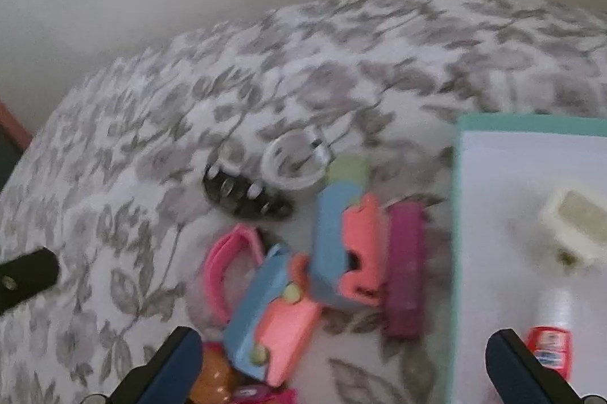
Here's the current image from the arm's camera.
Which one is less deep in the scene, the purple comb or the red glue bottle? Answer: The red glue bottle is in front.
How far would I have to move to get from the red glue bottle at [548, 339] to the purple comb at [403, 308] in a straight line (inches)? Answer: About 3.0 inches.
How far should the jaws open to grab the purple comb (inches)? Answer: 0.8 inches
